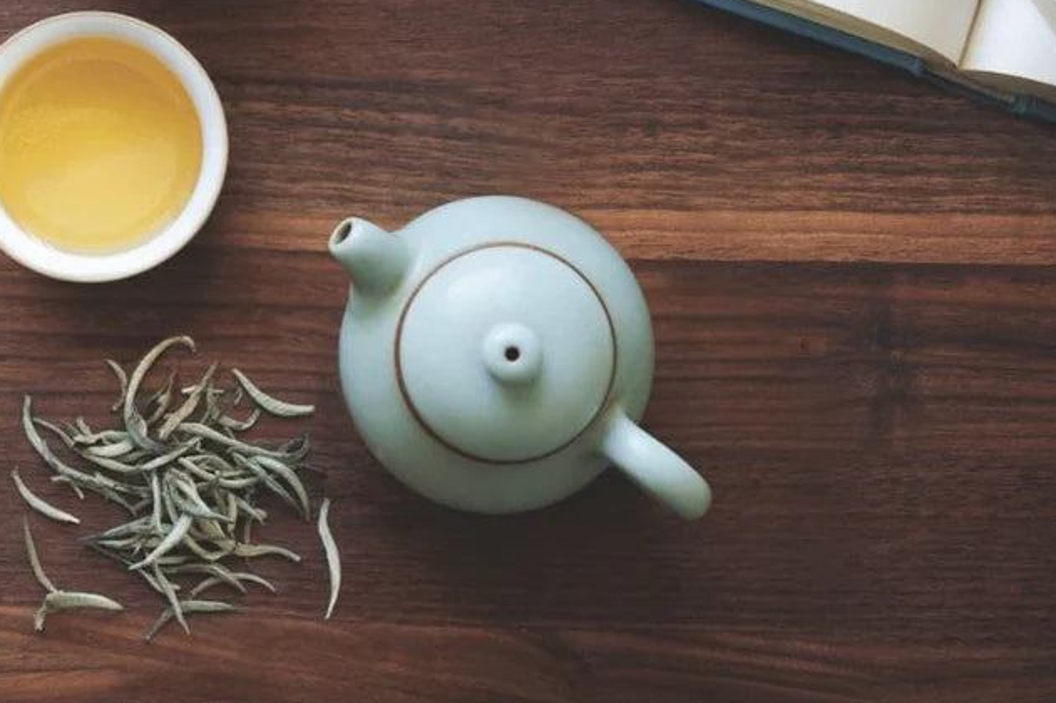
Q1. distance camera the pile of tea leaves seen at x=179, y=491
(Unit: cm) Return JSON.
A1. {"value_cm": 63.8}

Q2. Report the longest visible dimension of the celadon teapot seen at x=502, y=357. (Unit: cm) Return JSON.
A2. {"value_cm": 13.0}

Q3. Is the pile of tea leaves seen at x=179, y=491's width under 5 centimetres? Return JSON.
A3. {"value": false}

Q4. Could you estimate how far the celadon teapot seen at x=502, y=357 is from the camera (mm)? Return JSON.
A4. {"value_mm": 543}

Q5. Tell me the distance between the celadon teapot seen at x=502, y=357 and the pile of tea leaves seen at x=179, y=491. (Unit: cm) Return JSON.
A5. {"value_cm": 14.4}

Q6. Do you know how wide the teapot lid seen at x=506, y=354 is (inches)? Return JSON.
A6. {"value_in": 2.4}

